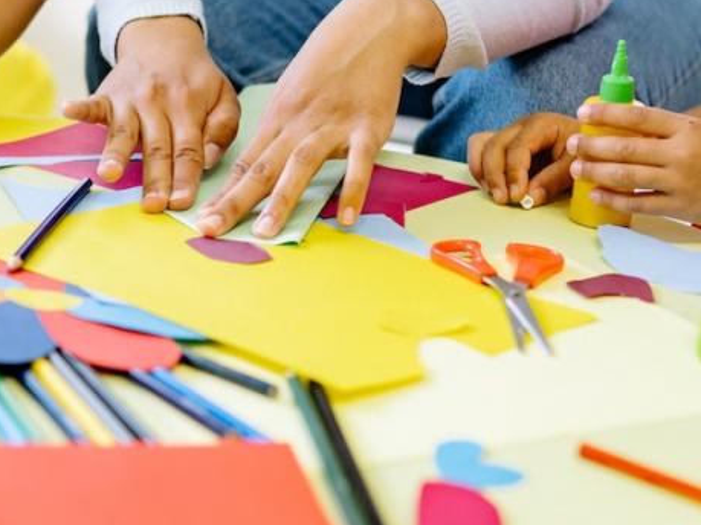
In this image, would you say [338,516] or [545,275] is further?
[545,275]

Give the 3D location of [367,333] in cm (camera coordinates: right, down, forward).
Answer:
(1, 3, 58)

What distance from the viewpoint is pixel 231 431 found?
1.59 feet

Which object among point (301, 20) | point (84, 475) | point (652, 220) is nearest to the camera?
point (84, 475)

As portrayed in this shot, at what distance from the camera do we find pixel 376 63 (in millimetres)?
887

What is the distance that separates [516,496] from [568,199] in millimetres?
399

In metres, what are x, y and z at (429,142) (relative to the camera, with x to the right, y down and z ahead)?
(0.08, -0.12, 1.20)

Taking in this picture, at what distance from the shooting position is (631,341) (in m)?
0.61

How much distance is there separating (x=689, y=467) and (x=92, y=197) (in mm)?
422

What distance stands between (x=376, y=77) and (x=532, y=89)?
0.24 metres

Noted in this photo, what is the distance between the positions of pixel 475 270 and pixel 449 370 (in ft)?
0.39

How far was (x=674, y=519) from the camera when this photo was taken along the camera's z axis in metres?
0.46

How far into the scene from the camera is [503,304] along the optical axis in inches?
25.2

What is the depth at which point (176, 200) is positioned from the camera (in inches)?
29.6

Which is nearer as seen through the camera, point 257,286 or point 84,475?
point 84,475

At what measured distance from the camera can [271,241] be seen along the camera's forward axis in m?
0.71

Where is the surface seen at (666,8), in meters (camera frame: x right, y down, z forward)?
(0.29, -0.24, 1.17)

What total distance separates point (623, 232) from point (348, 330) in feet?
0.82

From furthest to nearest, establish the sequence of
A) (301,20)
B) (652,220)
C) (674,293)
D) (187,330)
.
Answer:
(301,20) → (652,220) → (674,293) → (187,330)

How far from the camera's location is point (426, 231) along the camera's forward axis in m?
0.75

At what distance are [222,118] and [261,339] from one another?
1.16 ft

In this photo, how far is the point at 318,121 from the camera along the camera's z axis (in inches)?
32.9

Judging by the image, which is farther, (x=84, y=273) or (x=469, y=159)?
(x=469, y=159)
